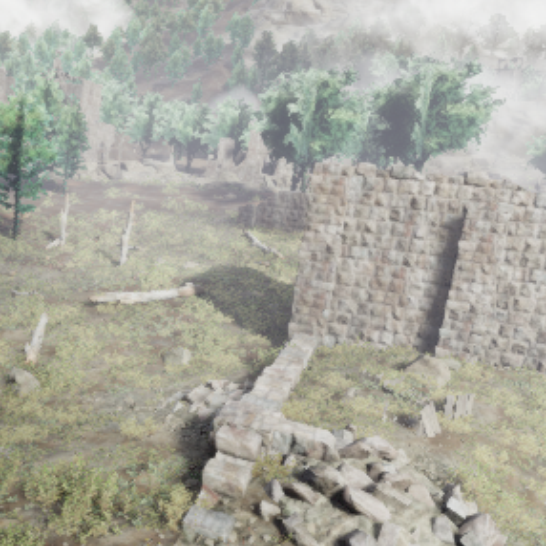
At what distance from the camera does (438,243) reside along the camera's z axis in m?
21.7

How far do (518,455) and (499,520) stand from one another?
3148 millimetres

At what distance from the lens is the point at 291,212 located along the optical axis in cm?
4417

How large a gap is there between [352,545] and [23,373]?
11.1 meters

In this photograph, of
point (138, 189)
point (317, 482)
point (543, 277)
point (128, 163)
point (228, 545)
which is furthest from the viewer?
point (128, 163)

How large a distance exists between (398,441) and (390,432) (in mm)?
400

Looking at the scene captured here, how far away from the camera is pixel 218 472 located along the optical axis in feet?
38.2

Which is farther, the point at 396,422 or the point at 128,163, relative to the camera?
the point at 128,163

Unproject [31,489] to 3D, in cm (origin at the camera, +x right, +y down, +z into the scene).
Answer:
(-486, 438, 1141)

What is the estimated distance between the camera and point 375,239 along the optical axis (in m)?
22.1

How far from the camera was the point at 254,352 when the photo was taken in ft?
73.1

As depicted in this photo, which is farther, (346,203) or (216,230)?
(216,230)

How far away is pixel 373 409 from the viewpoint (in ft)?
53.0

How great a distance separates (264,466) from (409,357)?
1032cm

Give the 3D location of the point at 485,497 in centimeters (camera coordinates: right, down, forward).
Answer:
(439, 478, 1340)

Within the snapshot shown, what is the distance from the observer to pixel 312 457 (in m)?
13.0

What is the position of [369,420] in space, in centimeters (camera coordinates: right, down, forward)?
(234, 378, 1571)

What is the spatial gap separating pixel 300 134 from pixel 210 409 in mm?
36223

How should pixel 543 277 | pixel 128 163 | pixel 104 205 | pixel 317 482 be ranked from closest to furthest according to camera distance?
pixel 317 482
pixel 543 277
pixel 104 205
pixel 128 163

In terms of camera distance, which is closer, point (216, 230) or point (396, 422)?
point (396, 422)

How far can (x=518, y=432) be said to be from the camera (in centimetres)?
1705

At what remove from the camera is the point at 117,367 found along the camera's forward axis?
1971 centimetres

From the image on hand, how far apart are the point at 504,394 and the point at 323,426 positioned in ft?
22.2
